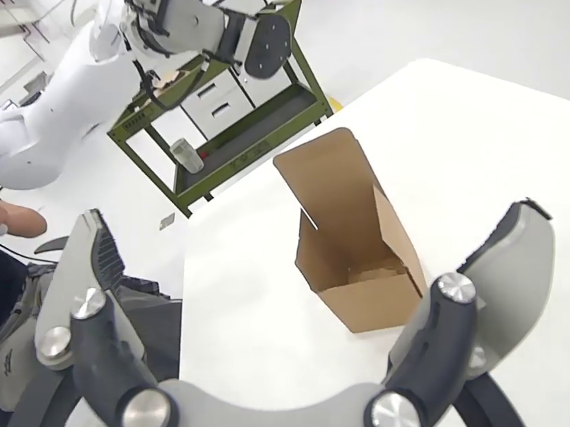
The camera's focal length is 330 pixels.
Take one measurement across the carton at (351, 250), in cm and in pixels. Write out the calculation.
Real size ≈ 19.5 cm
Opposite edges: (297, 146), (392, 327)
Apparent size = √((392 - 297)² + (327 - 146)²) = 204 px
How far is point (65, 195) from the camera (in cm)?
393.3
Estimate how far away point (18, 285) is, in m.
0.824
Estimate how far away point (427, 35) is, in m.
2.069
